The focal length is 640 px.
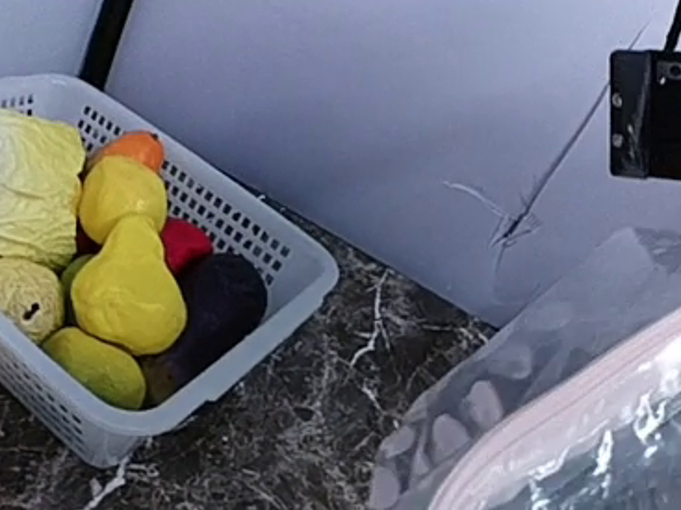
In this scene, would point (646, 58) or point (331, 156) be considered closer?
point (646, 58)

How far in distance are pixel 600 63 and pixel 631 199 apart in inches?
6.60

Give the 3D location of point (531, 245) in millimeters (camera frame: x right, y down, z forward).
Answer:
(238, -13, 770)

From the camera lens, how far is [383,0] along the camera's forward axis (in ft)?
2.32

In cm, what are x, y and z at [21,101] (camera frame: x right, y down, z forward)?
(-29.4, -14.4, 52.7)

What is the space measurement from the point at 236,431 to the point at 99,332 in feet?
0.46

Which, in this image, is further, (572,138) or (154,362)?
(572,138)

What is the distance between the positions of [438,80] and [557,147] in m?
0.16

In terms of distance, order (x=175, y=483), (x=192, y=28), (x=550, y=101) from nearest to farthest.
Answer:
(x=175, y=483) < (x=550, y=101) < (x=192, y=28)

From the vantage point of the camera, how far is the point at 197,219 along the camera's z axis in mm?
537

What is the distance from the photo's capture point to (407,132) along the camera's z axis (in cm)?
76.1

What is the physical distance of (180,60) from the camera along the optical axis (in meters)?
0.81

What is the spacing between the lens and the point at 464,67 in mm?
710

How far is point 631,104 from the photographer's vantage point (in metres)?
0.26

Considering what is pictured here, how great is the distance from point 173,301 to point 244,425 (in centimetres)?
13.1

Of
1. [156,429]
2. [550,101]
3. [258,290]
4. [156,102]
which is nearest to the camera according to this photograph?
[156,429]

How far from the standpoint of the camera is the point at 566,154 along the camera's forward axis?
71.4 cm

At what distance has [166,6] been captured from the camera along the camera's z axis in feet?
2.58

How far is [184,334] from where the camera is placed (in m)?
0.42

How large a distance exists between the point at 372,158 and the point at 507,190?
0.562 ft

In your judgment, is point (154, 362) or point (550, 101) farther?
point (550, 101)

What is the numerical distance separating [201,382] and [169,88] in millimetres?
591

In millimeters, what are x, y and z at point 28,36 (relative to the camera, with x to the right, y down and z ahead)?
(-374, -264, 673)
